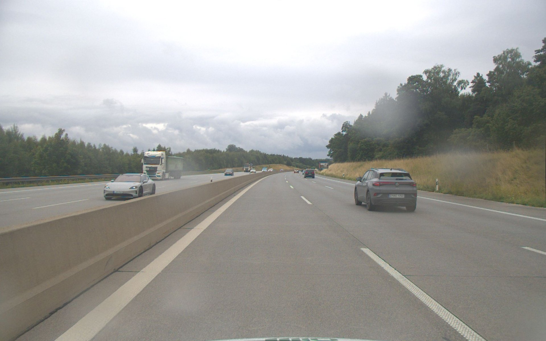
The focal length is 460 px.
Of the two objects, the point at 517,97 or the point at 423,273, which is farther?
the point at 517,97

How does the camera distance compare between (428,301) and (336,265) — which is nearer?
(428,301)

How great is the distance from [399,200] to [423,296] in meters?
10.4

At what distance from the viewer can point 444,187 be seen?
3578 centimetres

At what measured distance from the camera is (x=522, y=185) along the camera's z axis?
98.3 feet

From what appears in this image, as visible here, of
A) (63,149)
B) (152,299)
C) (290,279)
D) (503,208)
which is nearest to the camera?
(152,299)

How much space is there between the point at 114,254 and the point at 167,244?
7.81 feet

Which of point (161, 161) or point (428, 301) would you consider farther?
point (161, 161)

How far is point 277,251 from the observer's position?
8.51 m

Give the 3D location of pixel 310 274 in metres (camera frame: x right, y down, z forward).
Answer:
(0.48, 1.49, 6.72)

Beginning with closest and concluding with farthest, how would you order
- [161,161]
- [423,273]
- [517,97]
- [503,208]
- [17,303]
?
[17,303], [423,273], [503,208], [517,97], [161,161]

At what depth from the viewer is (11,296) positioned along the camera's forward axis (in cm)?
411

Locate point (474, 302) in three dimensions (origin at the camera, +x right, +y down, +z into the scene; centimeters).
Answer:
(227, 148, 529)

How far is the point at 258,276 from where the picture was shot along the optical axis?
6558 millimetres

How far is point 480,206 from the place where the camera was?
20654 millimetres

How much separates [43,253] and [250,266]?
10.3 ft

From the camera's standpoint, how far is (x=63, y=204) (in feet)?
72.9

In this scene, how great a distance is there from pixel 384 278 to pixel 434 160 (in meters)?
53.2

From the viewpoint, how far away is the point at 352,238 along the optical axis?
33.8ft

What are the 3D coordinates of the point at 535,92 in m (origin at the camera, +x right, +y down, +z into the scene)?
(28.56, -7.94, 50.72)

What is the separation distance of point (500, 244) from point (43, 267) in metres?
8.78

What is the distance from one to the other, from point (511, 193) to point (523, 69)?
57621 mm

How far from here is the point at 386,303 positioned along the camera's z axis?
528 cm
